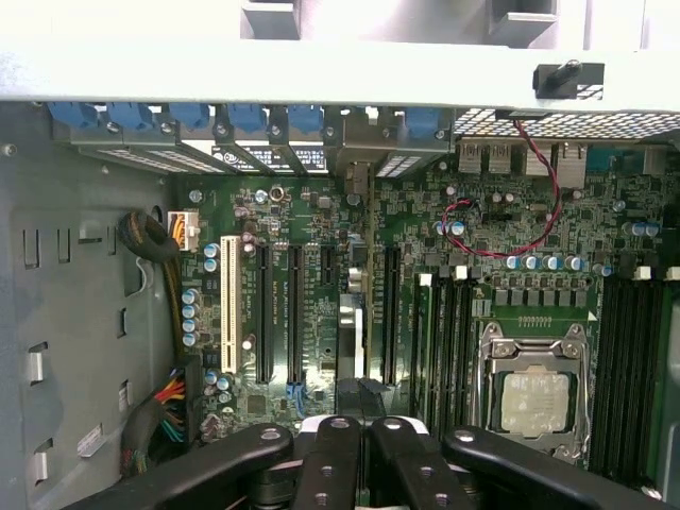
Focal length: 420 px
Which one is closer to the lens, point column 461, row 240 or point column 67, row 247, in this image?
Answer:
point column 67, row 247
Which one is closer to the lens, point column 99, row 352 or point column 56, row 213, in this image?
Answer:
point column 56, row 213
Which one is closer to the lens, point column 352, row 131 or point column 221, row 21, in this image?
Answer:
point column 352, row 131
Report the depth value at point column 60, row 405. I need it in centimetres.
Answer:
16.6 centimeters
Work out how far point column 221, row 21 is from point column 352, row 131. I need it in centimetres.
Answer:
18.2 centimeters
Roughly how far is point column 99, row 352 from point column 67, row 247 in the actual scene (centimetres)?
Answer:
5.4 centimeters
Checking: how far is point column 461, row 240 from point column 56, row 213 (centimetres)?
Answer:
21.6 centimeters
